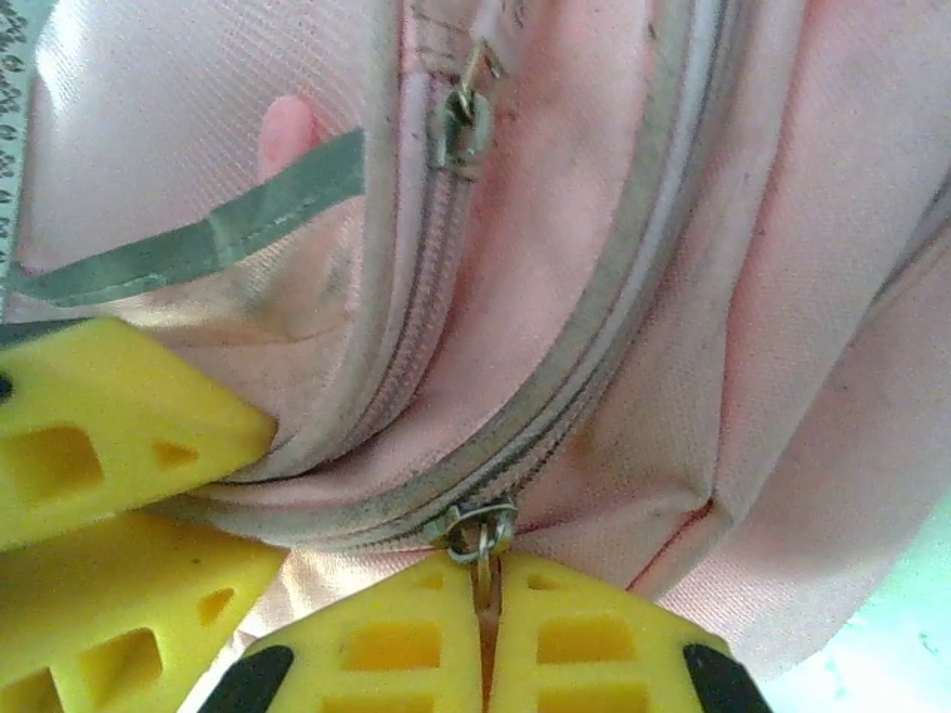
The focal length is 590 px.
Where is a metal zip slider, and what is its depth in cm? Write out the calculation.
Position in the image: (464, 122)
Edges: (447, 168), (489, 48)
Span in pixels = sqrt((489 - 447)^2 + (168 - 48)^2) = 127 px
Real span: about 1.7 cm
Distance from the camera = focal length * real span / span in pixels = 590 * 1.7 / 127 = 7.9 cm
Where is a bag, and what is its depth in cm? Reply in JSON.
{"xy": [599, 263], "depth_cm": 8.0}
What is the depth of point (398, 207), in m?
0.083
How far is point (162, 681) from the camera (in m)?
0.090
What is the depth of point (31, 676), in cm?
8.4
